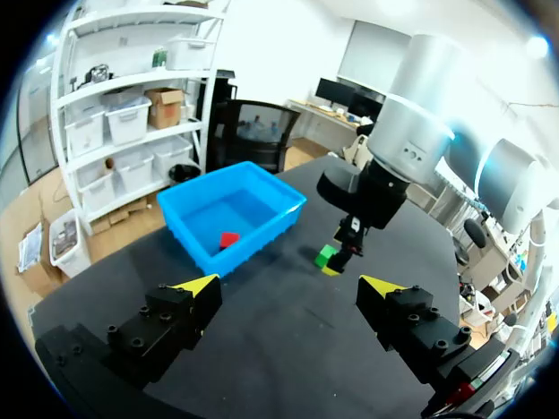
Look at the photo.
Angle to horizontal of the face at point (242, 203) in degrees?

1

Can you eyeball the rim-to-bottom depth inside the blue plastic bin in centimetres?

6.9

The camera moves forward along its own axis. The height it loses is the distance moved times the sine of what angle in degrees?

38

